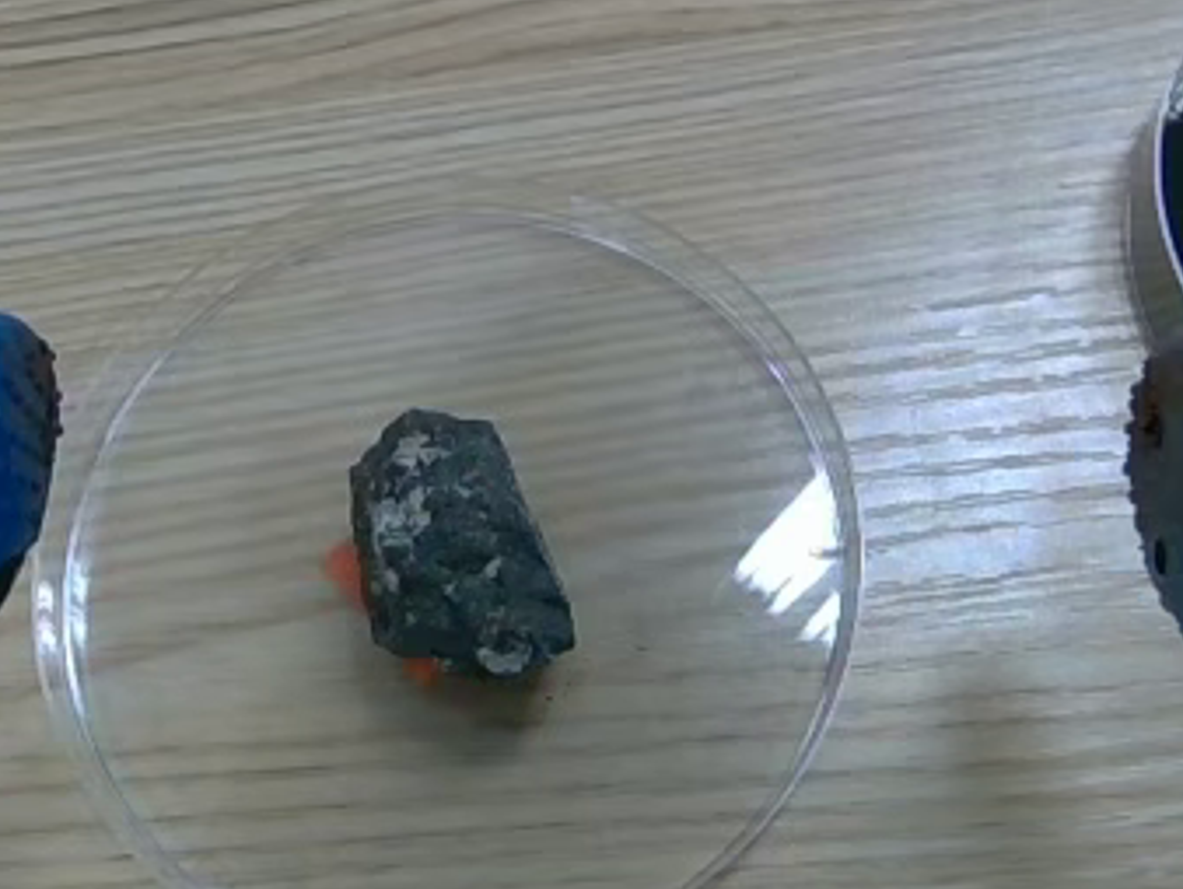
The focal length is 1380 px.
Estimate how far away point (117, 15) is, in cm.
20.1
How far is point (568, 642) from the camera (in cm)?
14.0
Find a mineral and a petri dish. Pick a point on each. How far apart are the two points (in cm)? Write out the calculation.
Mineral: pixel (460, 551), depth ≈ 14.1 cm
Petri dish: pixel (148, 810), depth ≈ 15.1 cm
Gap across the image ≈ 4.5 cm
Depth gap = 15.1 - 14.1 = 1.0 cm
Distance = √(gap across the image² + depth gap²) = √(4.5² + 1.0²) = 4.6 cm
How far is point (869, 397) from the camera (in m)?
0.161
